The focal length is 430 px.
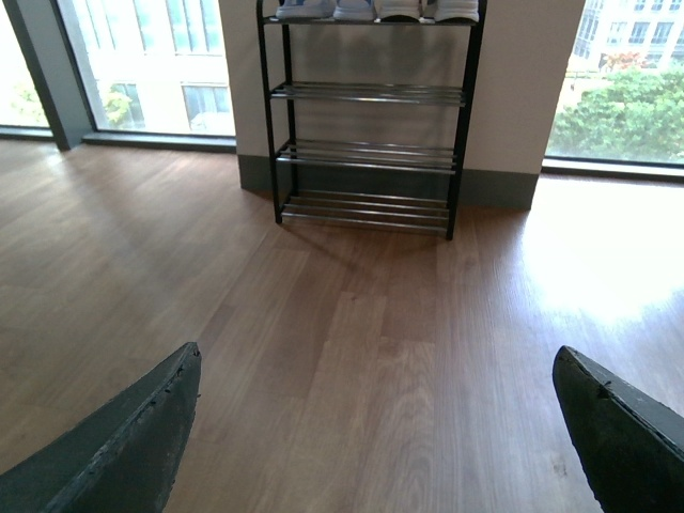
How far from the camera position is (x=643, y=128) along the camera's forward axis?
4.471 ft

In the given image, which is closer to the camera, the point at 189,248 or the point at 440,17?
the point at 440,17

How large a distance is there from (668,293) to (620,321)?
7.11 inches

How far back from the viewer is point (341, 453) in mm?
633

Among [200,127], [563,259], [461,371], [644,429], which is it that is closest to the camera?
[644,429]

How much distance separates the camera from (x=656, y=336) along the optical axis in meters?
0.83

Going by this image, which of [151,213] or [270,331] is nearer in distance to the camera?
[270,331]

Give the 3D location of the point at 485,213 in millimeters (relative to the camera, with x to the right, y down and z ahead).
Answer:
(426, -143, 1261)

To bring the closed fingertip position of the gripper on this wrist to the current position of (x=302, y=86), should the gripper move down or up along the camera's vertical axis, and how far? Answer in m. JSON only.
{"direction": "up", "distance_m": 0.506}

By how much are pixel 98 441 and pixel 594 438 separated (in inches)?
3.59

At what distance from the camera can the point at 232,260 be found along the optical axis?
1.06 metres

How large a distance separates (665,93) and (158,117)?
1778 mm

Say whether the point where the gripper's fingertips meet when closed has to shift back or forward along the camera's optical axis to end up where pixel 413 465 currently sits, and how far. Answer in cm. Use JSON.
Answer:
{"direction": "forward", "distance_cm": 51.4}

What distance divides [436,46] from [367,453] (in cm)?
94.9

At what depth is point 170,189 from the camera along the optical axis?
1406mm

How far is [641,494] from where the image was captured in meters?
0.07

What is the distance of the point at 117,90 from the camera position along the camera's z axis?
5.480ft

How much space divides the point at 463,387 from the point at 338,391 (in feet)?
0.70

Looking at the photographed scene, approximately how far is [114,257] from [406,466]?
86.6cm

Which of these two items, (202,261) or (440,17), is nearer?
(440,17)

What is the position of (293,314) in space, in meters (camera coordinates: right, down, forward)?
(-0.101, 0.111, 0.888)

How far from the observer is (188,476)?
0.60 metres

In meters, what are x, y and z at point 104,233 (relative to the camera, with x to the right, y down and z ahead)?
(-0.655, -0.077, 1.164)

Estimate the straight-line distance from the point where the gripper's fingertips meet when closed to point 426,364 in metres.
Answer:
0.71

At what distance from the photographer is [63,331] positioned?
850mm

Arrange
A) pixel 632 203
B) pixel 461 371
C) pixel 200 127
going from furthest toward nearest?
pixel 200 127 > pixel 632 203 > pixel 461 371

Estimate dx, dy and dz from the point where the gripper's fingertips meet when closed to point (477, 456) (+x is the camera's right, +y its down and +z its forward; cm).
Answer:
(19.1, 26.6, 52.2)
